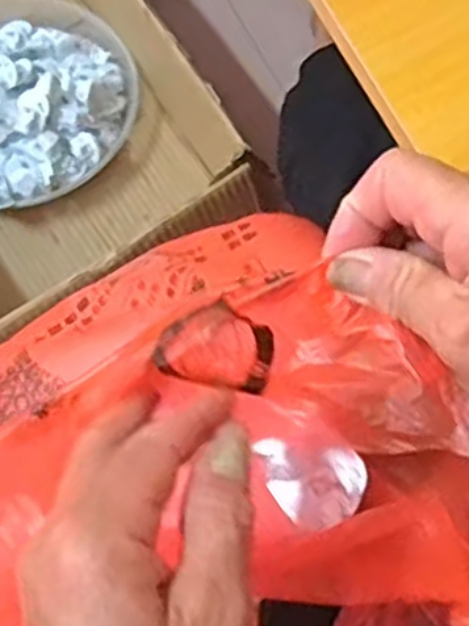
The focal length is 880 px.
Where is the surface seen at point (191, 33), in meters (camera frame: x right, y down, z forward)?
(-0.047, -0.299, 0.924)

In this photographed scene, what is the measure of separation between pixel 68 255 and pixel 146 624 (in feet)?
2.12

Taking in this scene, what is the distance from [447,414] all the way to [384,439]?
0.02 m

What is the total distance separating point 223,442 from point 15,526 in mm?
87

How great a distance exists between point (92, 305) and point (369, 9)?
19.9cm

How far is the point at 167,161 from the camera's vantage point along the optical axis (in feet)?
2.90

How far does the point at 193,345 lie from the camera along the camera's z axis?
321 mm

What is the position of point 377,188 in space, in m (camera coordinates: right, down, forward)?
(0.050, -0.044, 0.307)

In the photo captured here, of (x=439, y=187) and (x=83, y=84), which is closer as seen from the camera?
(x=439, y=187)

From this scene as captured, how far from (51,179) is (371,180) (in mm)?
568

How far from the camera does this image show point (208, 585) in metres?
0.26

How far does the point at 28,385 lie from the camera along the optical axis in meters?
0.41

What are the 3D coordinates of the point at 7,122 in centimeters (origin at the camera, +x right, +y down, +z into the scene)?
(-21.3, -17.8, 81.4)

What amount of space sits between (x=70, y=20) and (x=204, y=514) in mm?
720

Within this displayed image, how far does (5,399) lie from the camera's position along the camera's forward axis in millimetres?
413

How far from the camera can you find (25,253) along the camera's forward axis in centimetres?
86.0

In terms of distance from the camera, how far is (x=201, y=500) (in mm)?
286

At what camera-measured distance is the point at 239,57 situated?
36.12 inches

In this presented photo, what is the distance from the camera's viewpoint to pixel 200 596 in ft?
0.84
